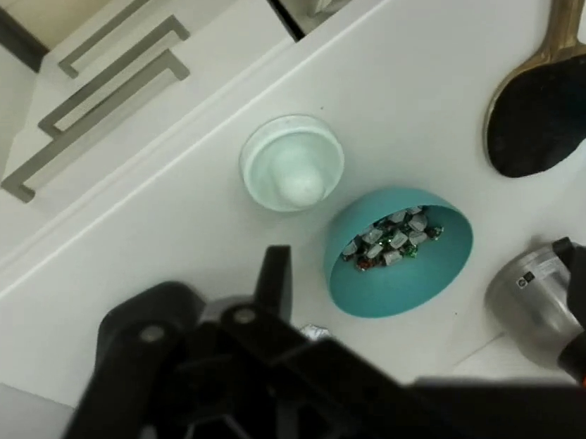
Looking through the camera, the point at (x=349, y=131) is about 0.517 m away.
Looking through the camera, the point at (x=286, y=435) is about 0.100 m away.
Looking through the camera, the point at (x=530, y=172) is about 0.622 m away.
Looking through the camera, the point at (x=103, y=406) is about 0.091 m away.
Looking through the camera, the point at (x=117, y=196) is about 0.496 m away.
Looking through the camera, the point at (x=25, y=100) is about 1.067 m away.
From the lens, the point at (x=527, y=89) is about 0.533 m away.
